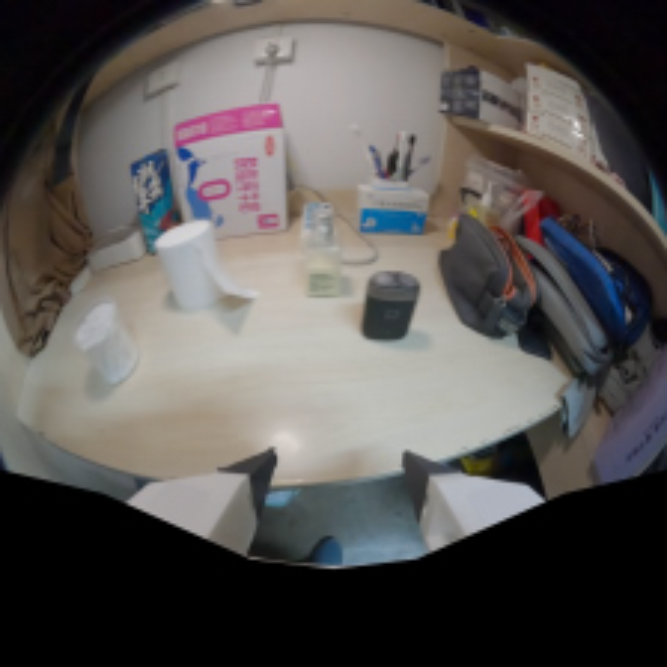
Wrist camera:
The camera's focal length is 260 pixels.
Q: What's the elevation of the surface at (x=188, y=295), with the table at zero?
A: 26 millimetres.
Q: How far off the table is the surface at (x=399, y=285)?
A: 77 millimetres.
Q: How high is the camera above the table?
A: 220 millimetres.
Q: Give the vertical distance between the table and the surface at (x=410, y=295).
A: 68 millimetres.
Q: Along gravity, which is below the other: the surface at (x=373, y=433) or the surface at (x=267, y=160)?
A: The surface at (x=373, y=433).
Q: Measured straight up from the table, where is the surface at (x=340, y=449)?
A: 0 millimetres.
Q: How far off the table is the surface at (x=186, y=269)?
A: 66 millimetres.
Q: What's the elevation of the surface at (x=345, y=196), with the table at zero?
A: 36 millimetres.
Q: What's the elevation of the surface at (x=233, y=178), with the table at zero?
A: 132 millimetres.
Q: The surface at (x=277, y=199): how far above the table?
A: 76 millimetres.
